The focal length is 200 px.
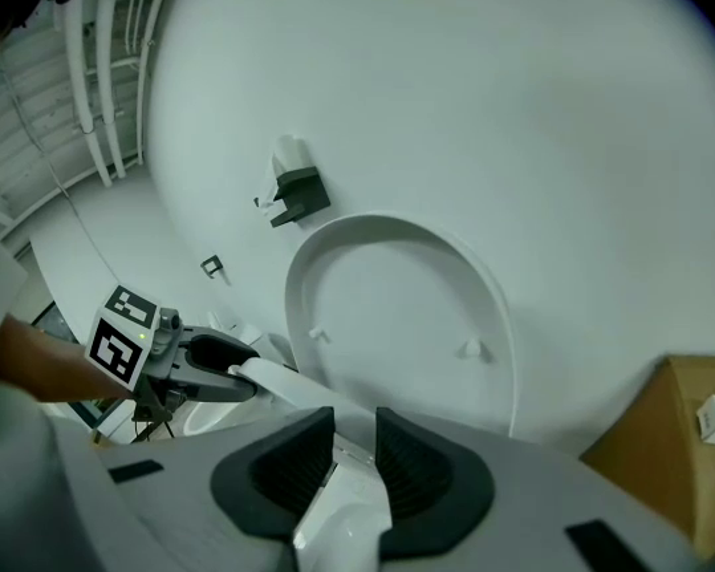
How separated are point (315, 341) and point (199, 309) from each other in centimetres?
233.9

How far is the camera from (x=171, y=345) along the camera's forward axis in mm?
172

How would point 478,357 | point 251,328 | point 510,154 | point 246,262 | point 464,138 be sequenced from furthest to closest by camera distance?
point 251,328, point 246,262, point 464,138, point 510,154, point 478,357

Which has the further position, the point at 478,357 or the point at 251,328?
the point at 251,328

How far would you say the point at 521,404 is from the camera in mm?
404

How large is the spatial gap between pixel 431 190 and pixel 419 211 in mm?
45

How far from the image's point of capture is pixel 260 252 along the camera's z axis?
2.633 feet

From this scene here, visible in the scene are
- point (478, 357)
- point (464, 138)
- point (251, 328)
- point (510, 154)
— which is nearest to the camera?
point (478, 357)

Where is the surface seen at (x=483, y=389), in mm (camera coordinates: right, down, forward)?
(162, 128, 211)

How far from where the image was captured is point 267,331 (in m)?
1.295

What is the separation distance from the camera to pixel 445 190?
0.318m

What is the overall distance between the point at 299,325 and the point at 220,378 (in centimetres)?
18.3

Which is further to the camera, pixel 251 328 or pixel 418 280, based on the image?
pixel 251 328

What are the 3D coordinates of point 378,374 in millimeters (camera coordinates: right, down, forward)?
(36, 149, 315)

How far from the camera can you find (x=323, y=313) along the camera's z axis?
33.9 centimetres

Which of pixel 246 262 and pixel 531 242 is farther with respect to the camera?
pixel 246 262

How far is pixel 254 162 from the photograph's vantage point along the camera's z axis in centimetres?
54.2

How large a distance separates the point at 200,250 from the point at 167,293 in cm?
94.7

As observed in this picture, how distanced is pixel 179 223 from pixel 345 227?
6.712ft

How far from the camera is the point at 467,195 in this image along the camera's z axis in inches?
11.79

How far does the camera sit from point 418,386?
275mm

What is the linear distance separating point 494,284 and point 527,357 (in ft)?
1.197

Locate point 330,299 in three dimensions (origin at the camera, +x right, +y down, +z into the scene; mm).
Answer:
(-42, 21, 317)
